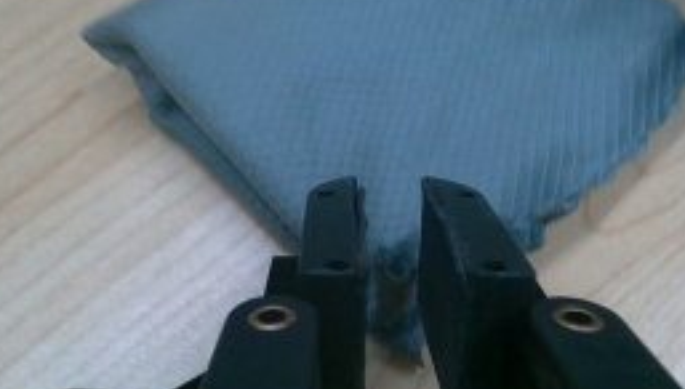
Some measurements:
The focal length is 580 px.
Is distance camera to pixel [558, 118] smaller than 6 centimetres? (yes/no)
Answer: No.
Is distance camera to the cloth @ [409, 46] smaller than 10 centimetres? (yes/no)
Answer: No.
Is distance camera to pixel [646, 97] smaller than 6 centimetres? (yes/no)
Answer: No.
Is distance camera to pixel [494, 62] smaller than 23 centimetres? (yes/no)
Answer: Yes.
Is distance camera to pixel [134, 278] smaller than 9 centimetres? (yes/no)
Answer: No.
Is distance camera to pixel [174, 17] smaller than 30 centimetres? (yes/no)
Answer: Yes.
How far is the cloth @ [409, 46] away from pixel [611, 195]? I need it in cm. No need to be exact. Spell it out.
Answer: Six centimetres.
